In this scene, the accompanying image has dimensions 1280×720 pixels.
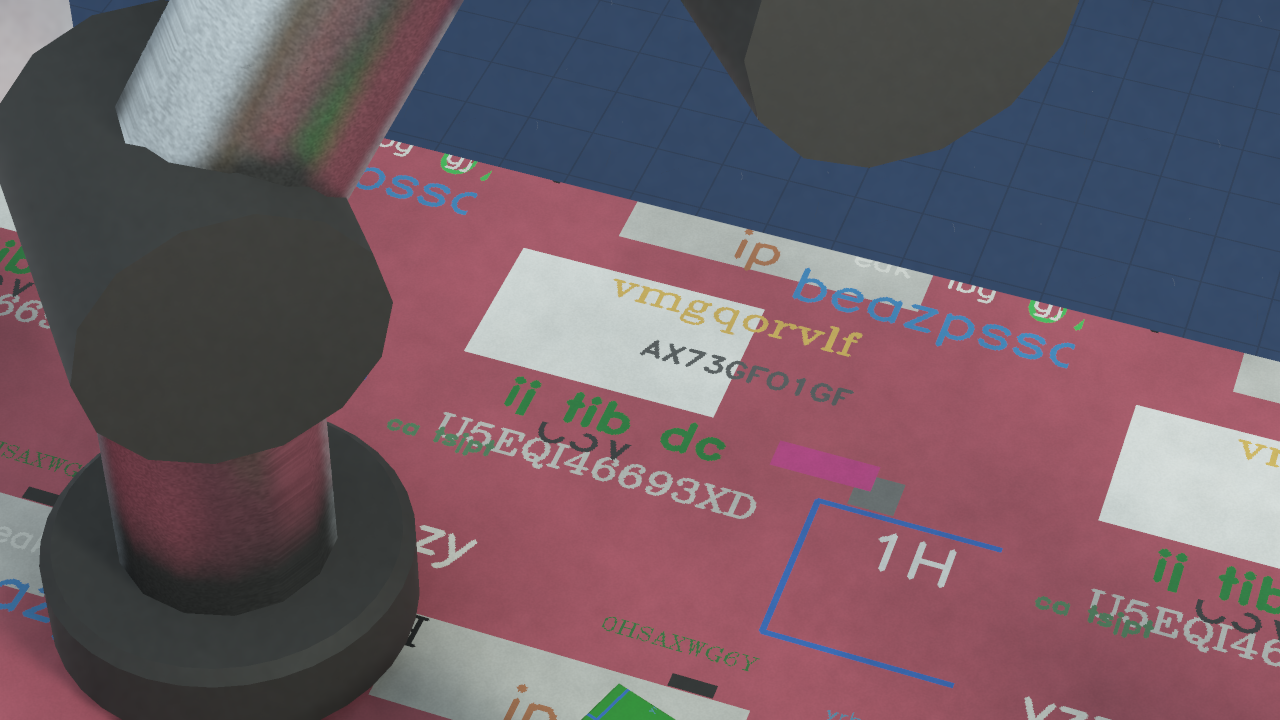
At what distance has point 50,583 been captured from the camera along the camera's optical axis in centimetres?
88.3

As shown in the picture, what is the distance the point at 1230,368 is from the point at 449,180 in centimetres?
30.0

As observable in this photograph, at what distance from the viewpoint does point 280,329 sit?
77.7 cm

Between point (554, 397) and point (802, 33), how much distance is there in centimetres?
34.3

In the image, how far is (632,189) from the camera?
6.581 ft

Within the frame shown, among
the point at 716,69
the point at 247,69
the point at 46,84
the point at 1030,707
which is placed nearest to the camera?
the point at 247,69

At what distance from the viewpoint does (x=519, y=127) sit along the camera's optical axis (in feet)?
6.734

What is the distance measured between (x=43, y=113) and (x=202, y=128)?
0.213 ft

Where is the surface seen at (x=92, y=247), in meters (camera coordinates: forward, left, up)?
(0.754, 0.147, 0.030)

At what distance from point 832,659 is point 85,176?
11.61 inches

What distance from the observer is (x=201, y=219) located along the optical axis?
74.4cm

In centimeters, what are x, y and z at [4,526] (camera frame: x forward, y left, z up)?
(94.5, 21.3, -5.6)

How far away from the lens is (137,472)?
83.6 cm

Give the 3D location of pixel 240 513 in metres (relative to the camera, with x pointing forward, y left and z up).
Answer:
(0.843, 0.120, -0.046)

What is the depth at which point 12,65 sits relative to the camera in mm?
1085

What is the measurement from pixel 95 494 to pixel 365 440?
0.348 feet

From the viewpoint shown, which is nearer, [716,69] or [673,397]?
[673,397]

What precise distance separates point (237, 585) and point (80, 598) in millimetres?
53

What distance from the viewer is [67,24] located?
1120 mm

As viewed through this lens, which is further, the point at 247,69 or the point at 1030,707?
the point at 1030,707

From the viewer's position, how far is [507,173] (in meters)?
1.076

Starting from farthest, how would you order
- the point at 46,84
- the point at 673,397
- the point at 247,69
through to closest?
the point at 673,397 → the point at 46,84 → the point at 247,69

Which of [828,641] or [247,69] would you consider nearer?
[247,69]
